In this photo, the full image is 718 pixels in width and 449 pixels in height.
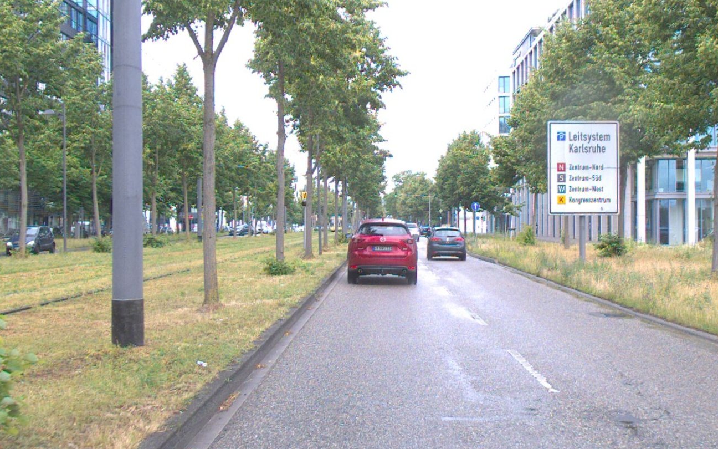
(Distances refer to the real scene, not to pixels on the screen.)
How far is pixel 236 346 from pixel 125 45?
10.8 ft

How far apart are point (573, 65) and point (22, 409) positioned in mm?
32791

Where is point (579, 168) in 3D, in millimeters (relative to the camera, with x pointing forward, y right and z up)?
(29678, 7374, 1771)

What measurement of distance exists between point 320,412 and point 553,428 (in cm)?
196

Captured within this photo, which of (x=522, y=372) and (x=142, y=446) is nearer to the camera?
(x=142, y=446)

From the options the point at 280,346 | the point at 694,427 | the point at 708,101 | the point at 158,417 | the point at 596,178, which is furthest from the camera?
the point at 596,178

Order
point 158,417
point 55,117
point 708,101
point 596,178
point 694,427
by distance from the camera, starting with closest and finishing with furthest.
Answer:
point 158,417
point 694,427
point 708,101
point 596,178
point 55,117

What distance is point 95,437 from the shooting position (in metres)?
5.62

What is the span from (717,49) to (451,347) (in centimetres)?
1398

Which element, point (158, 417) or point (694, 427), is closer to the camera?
point (158, 417)

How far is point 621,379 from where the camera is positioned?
891 centimetres

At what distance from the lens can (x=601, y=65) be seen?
32.4 m

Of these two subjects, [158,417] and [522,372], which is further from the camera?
[522,372]

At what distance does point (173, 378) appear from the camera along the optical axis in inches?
316

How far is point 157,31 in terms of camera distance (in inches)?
600

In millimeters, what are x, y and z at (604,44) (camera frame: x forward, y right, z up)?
(33301, 9261, 6450)

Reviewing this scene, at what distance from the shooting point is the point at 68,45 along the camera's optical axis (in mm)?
34282

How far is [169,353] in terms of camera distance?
374 inches

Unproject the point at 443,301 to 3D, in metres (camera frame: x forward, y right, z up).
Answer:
(18.47, 1.75, -1.51)

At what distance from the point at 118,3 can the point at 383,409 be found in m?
5.07

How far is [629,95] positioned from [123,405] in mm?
28361

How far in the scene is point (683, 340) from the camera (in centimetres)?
1207

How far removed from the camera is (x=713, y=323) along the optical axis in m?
13.3
